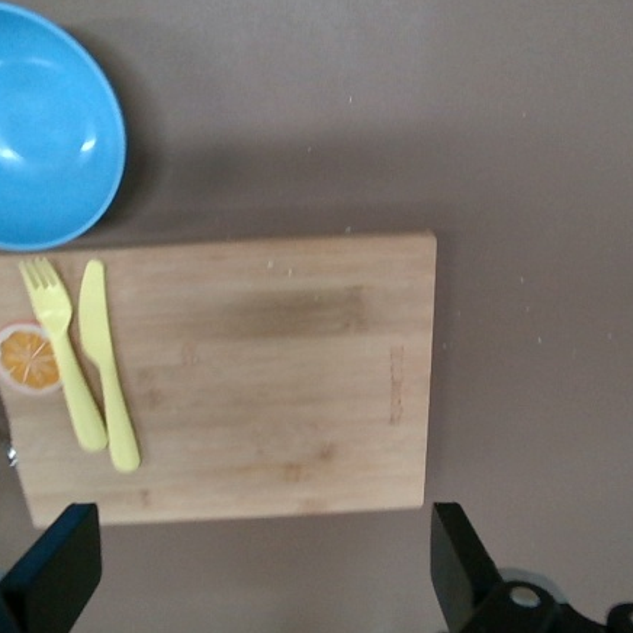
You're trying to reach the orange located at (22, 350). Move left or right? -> left
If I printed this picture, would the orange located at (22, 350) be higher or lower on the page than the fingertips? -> higher
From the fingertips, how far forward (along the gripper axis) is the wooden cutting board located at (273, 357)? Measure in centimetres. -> 25.3
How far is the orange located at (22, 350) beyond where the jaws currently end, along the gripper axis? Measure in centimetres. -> 24.1
